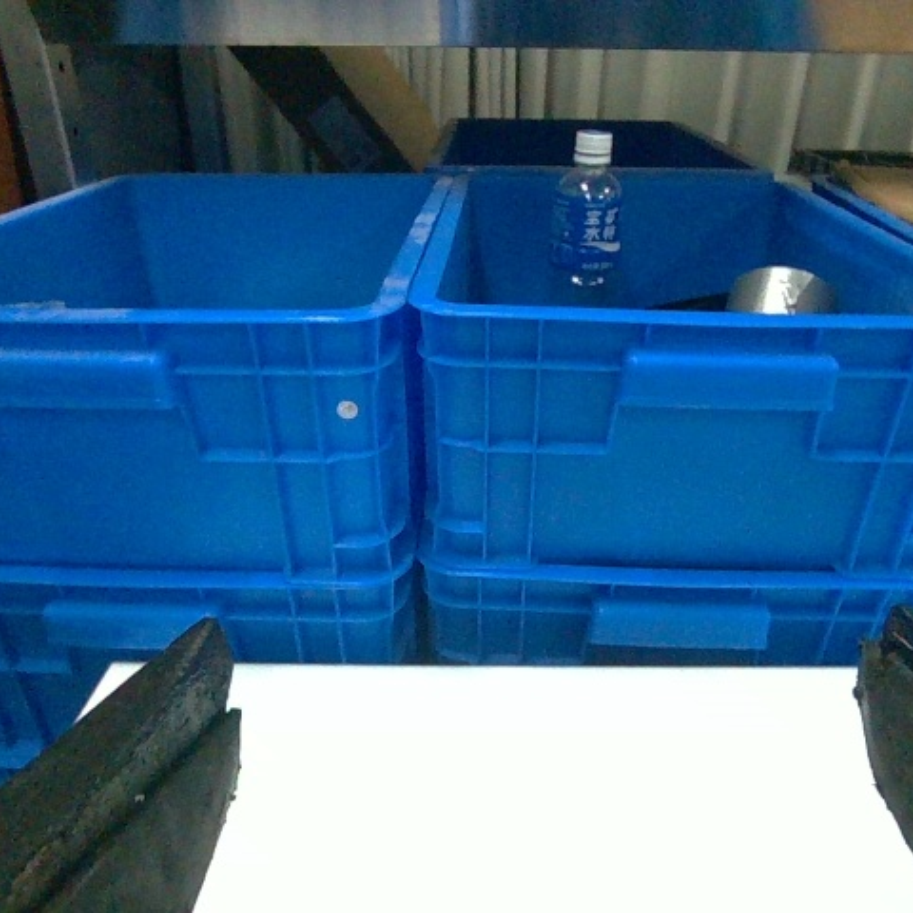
Operator: Operator check: the blue box at 615,432 left or right of TCP?
Robot: Right, as far as I can tell.
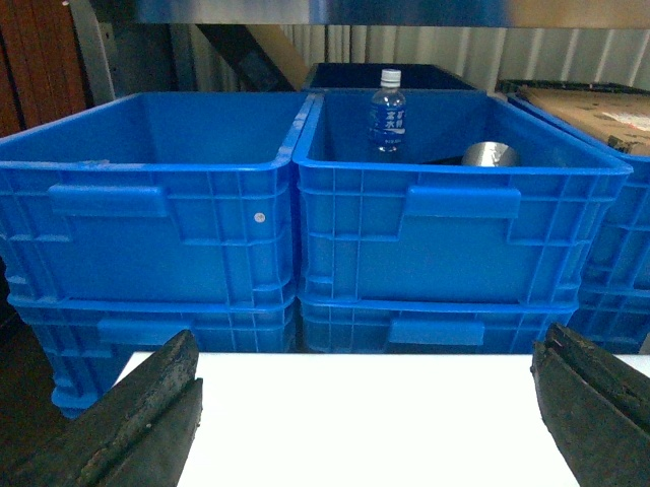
Operator: Operator check: the blue box at 398,228 left or right of TCP?
Robot: Right, as far as I can tell.
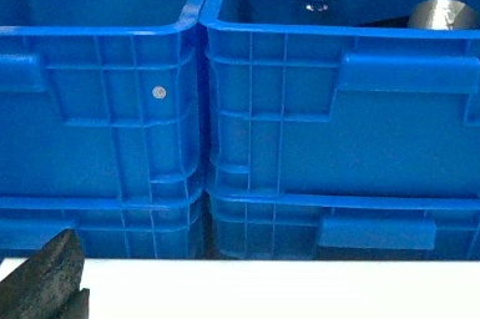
Operator: Operator check: the blue box at 329,105 left or right of TCP?
Robot: Right, as far as I can tell.
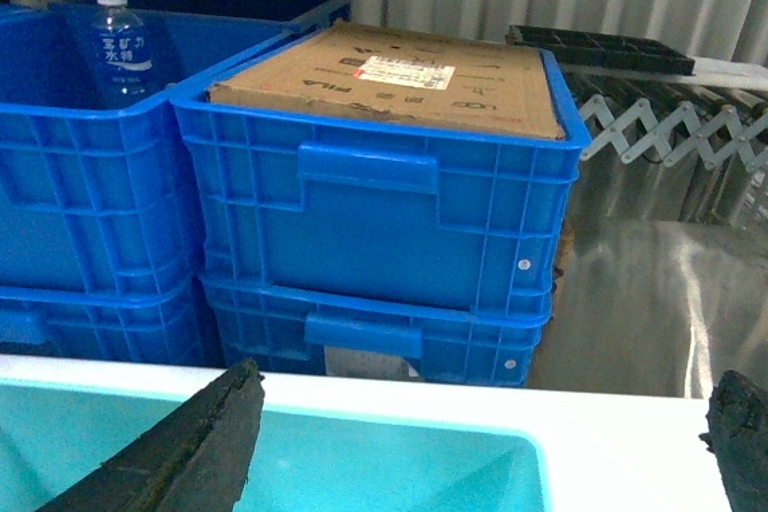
Operator: Operator check: the teal bin at 350,492 left or right of TCP?
Robot: Left, as far as I can tell.
